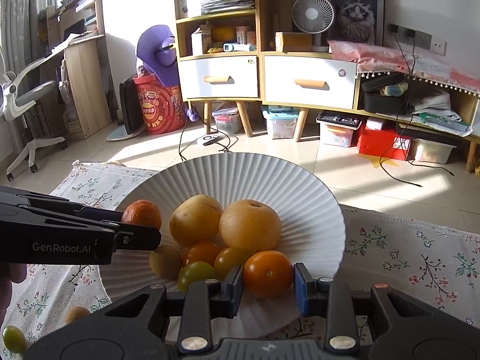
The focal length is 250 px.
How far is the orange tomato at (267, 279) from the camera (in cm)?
14.4
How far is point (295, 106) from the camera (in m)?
0.966
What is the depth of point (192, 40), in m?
0.868
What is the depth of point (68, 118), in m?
1.272
